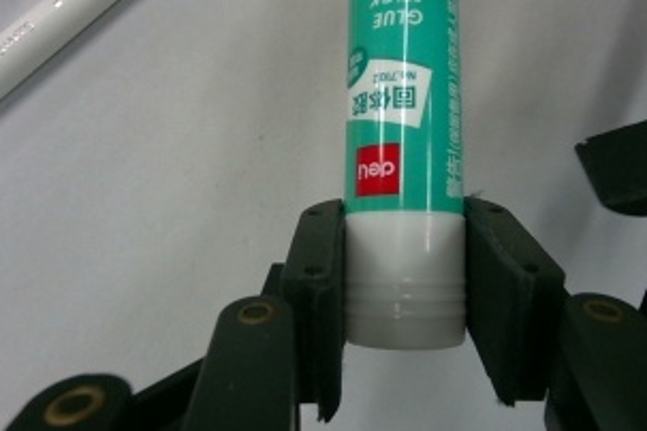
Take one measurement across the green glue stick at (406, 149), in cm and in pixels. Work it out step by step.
Physical size ≈ 2.1 cm
Edge pixels: (346, 149), (462, 149)
Size in pixels = 462 − 346 = 116 px
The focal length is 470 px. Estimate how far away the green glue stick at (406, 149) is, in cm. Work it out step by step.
Distance = focal length × physical size / size in pixels = 470 × 2.1 / 116 = 8.5 cm
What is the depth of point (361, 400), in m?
0.149
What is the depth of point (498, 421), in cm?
15.3
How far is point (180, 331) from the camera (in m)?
0.145
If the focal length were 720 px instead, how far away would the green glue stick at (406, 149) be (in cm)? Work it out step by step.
Distance = focal length × physical size / size in pixels = 720 × 2.1 / 116 = 13.0 cm
